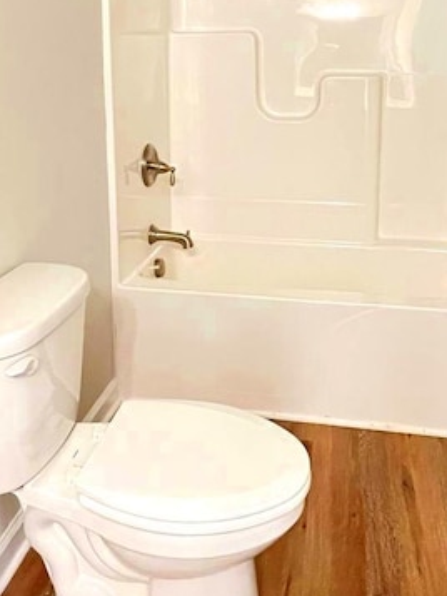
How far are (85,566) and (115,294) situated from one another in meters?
0.88

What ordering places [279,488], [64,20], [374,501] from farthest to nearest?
[374,501], [64,20], [279,488]

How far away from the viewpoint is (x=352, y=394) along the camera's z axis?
2.12m

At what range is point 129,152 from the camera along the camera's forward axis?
2072mm

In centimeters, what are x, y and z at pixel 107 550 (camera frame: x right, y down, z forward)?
(-24, 48, 138)

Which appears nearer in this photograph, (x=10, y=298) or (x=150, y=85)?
(x=10, y=298)

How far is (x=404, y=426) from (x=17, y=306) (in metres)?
1.41

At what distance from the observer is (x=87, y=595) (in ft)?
4.76

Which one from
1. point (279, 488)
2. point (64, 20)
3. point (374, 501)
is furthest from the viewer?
point (374, 501)

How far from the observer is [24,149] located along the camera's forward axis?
1.39 metres

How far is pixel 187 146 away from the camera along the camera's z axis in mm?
2583

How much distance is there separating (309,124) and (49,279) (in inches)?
60.3

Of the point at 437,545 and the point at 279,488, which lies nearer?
the point at 279,488

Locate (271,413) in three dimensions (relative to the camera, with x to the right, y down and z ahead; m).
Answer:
(0.16, 0.35, 2.20)

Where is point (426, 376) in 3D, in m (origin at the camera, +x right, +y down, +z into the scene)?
(0.66, 0.22, 2.04)

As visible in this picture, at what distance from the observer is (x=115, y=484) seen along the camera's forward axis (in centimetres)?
124

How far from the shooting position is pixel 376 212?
2531 millimetres

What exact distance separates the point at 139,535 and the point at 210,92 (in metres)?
1.82

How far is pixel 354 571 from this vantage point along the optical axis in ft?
5.36

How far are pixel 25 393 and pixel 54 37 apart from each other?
0.88 m

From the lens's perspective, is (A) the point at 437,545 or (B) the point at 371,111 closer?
(A) the point at 437,545

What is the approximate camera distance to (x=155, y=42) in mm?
2226

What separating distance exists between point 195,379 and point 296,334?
397 millimetres
